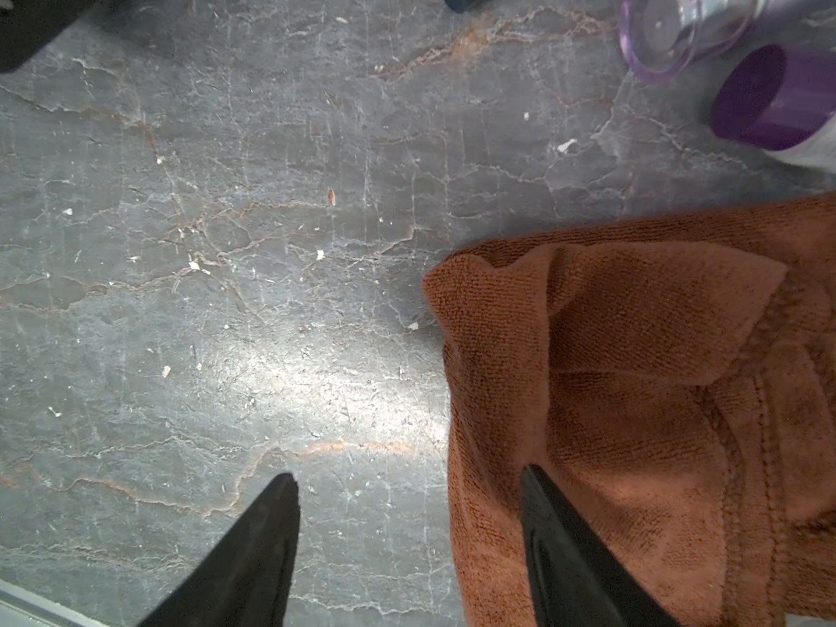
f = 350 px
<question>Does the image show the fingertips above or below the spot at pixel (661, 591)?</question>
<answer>above</answer>
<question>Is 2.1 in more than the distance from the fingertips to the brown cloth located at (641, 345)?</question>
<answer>nope</answer>
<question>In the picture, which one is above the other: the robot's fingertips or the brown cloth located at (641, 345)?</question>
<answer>the brown cloth located at (641, 345)</answer>
